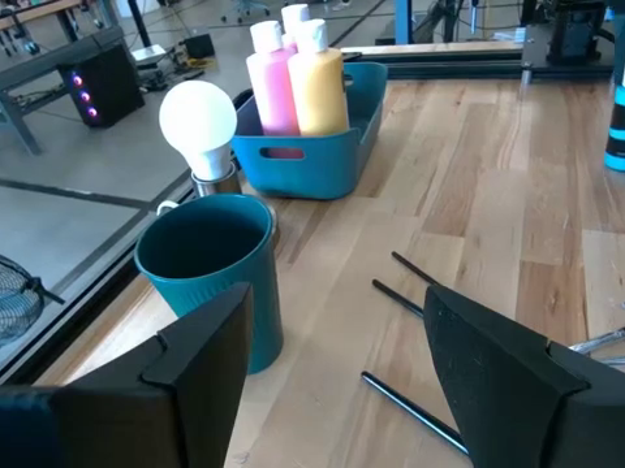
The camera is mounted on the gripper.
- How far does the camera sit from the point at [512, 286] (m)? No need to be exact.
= 0.31
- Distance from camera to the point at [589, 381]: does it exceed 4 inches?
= no
